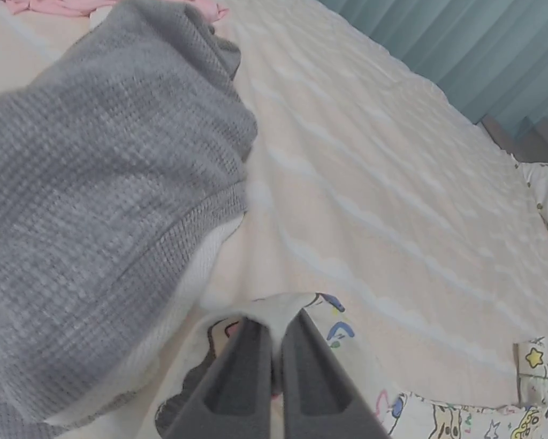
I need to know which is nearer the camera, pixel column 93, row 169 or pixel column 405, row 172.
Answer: pixel column 93, row 169
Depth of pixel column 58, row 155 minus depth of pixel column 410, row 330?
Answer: about -130 mm
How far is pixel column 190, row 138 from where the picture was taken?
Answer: about 124 mm
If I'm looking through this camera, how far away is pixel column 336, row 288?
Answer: about 196 mm
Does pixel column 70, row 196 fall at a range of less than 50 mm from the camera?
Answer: no
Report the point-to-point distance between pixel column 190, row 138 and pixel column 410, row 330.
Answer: about 212 mm
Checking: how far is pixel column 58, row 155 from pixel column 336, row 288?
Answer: about 179 mm
